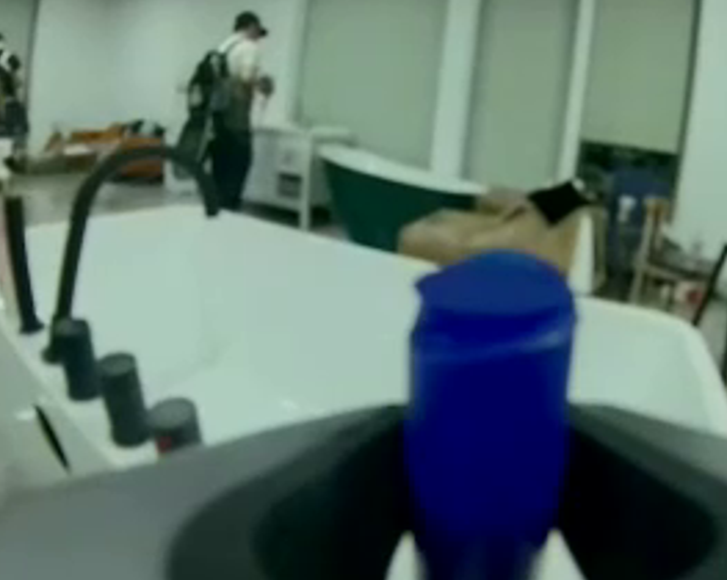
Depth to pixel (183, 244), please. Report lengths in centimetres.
Roughly 126.7 cm.
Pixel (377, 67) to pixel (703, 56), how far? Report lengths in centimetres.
Roughly 257.7 cm.
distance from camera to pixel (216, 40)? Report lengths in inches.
Roughly 156.6 in.
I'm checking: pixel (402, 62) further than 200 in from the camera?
No.
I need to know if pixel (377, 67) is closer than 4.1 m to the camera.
Yes.
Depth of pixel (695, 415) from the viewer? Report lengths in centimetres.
Roughly 44.4 cm.
